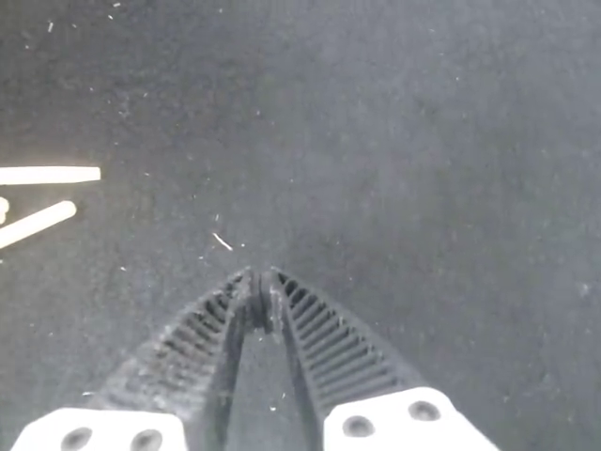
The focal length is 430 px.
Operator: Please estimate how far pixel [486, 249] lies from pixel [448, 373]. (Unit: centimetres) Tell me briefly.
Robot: Roughly 4.6 centimetres in a straight line.
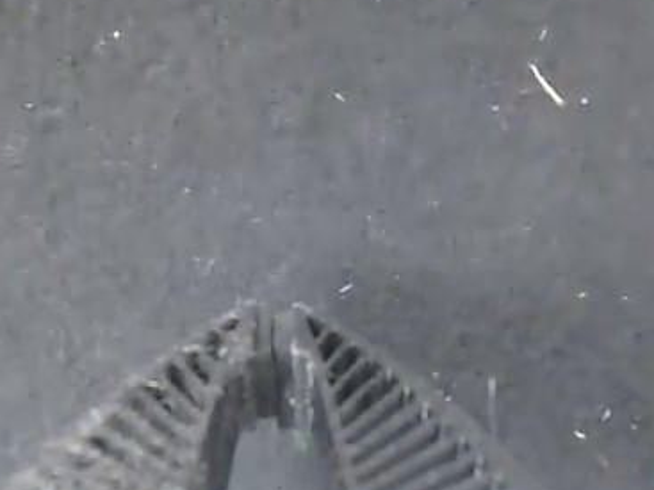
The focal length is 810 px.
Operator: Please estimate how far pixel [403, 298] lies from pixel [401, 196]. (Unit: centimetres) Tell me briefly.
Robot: Roughly 1.7 centimetres in a straight line.
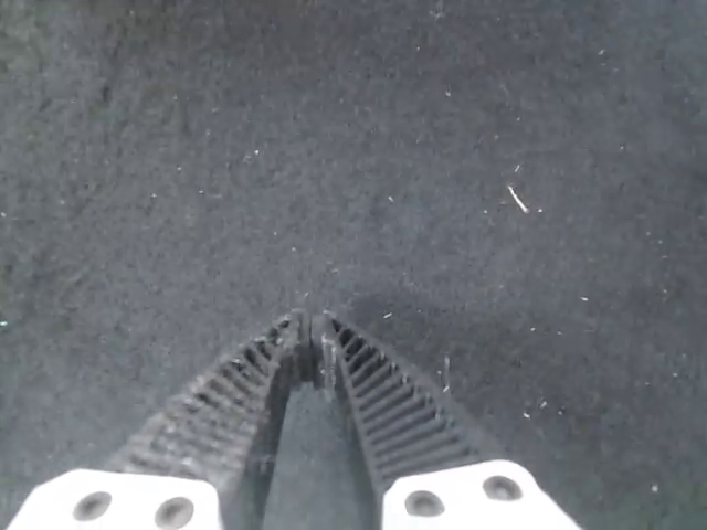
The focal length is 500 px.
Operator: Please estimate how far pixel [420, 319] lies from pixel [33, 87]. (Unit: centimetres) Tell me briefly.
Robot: Roughly 13.4 centimetres in a straight line.
